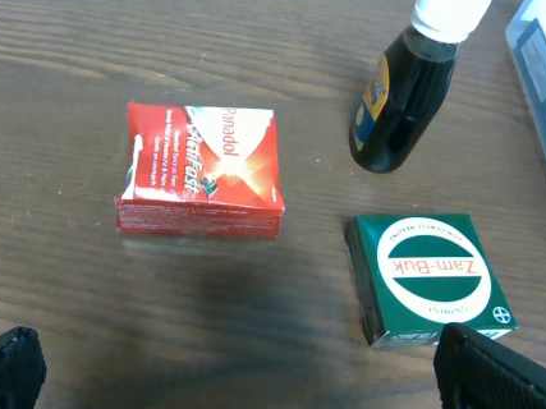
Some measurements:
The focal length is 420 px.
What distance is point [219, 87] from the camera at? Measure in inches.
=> 11.7
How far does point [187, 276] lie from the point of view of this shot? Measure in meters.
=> 0.213
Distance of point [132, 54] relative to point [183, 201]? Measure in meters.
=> 0.163
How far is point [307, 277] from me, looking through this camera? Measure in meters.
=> 0.225
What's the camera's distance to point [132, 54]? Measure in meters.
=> 0.303
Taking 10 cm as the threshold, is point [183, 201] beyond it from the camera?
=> yes
